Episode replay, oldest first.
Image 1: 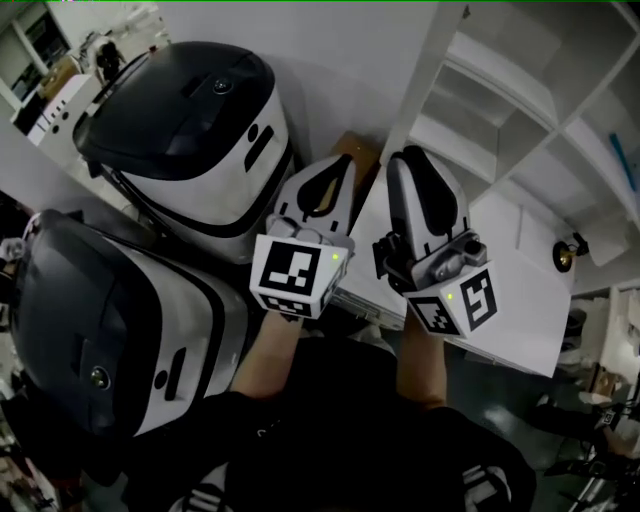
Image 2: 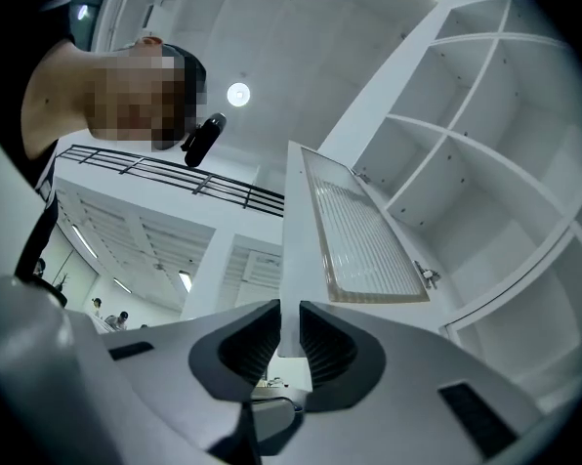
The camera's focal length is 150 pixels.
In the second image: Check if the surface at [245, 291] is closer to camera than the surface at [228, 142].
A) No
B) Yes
B
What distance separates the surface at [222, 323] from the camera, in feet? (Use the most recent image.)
0.2 ft.
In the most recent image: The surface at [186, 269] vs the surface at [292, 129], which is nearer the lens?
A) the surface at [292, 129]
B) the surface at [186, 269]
B
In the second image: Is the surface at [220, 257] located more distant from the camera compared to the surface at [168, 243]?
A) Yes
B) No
B
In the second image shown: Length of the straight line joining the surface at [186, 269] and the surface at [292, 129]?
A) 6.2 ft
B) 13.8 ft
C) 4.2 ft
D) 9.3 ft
B
